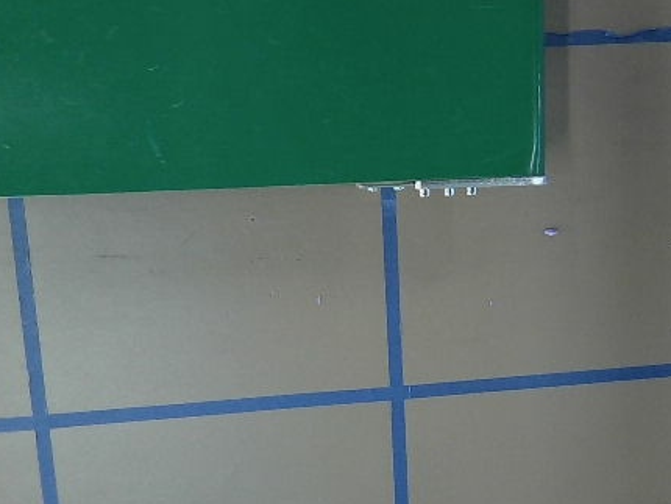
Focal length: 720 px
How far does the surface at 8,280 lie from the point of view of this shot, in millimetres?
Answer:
Approximately 494 mm.
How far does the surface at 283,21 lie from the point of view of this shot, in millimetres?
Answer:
Approximately 408 mm.
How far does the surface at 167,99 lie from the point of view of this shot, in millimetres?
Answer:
Approximately 412 mm.
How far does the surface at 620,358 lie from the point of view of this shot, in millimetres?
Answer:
Approximately 512 mm.
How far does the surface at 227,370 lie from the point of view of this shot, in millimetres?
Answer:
Approximately 506 mm.
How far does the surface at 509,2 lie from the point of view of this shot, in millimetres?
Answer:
Approximately 409 mm.
